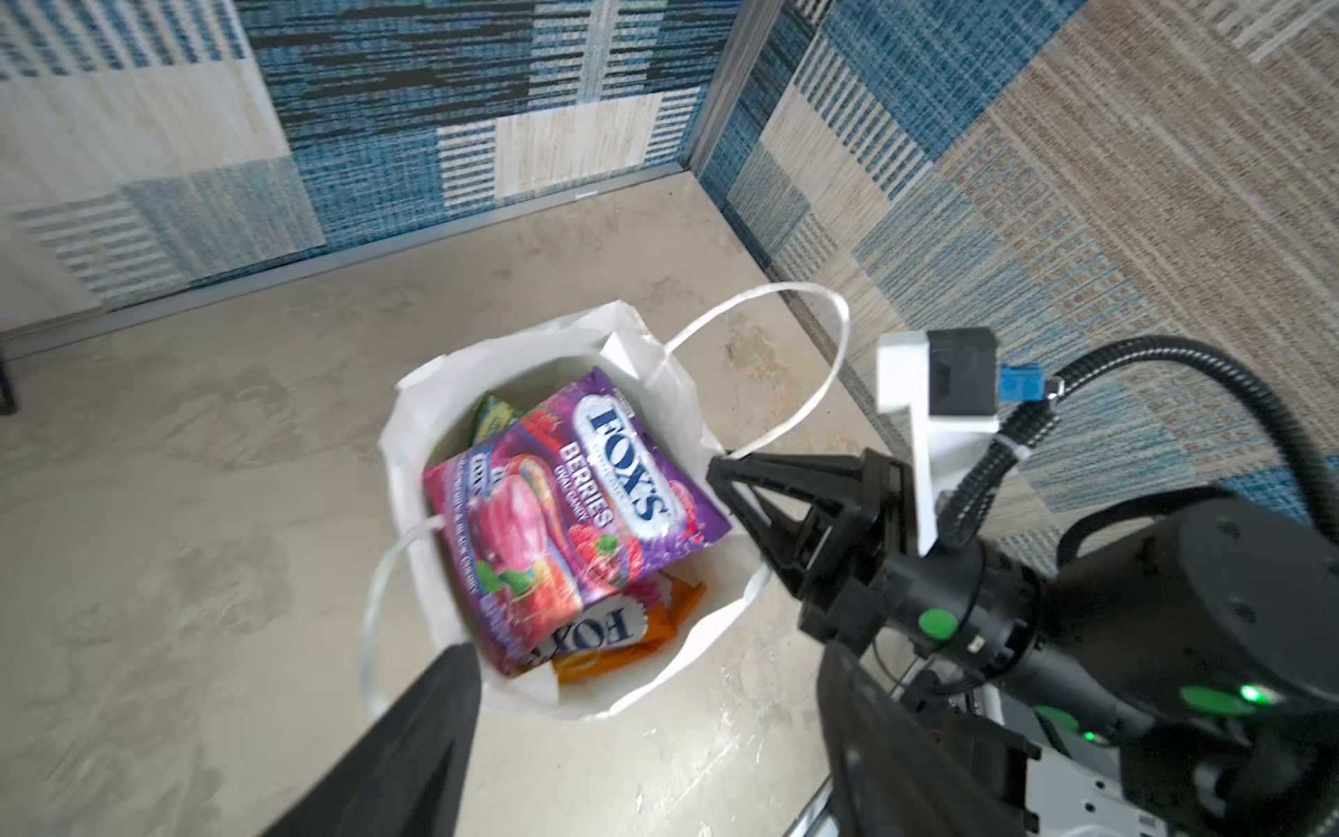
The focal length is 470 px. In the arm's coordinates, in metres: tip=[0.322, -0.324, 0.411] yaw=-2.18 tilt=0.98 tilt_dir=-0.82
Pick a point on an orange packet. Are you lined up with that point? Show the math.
Orange packet: at (623, 649)
Going straight down, the gripper lands at: (540, 672)
Offset right in the picture ~ 0.061 m
Offset up in the picture ~ 0.012 m
Picture right, in the arm's axes = (cos(yaw), sin(yaw)) = (cos(-2.18), sin(-2.18)) = (-0.572, -0.820)
Picture up, in the arm's axes = (-sin(yaw), cos(yaw)) = (0.820, -0.572)
Move = offset right * picture right + offset up * picture up = 0.061 * (-0.572, -0.820) + 0.012 * (0.820, -0.572) = (-0.025, -0.057) m
Goal = tip + move = (0.322, -0.324) + (-0.025, -0.057) = (0.297, -0.381) m
Length of the move = sqrt((-0.025)**2 + (-0.057)**2) = 0.062 m
Lined up (within 0.02 m)? 0.062 >= 0.02, so no
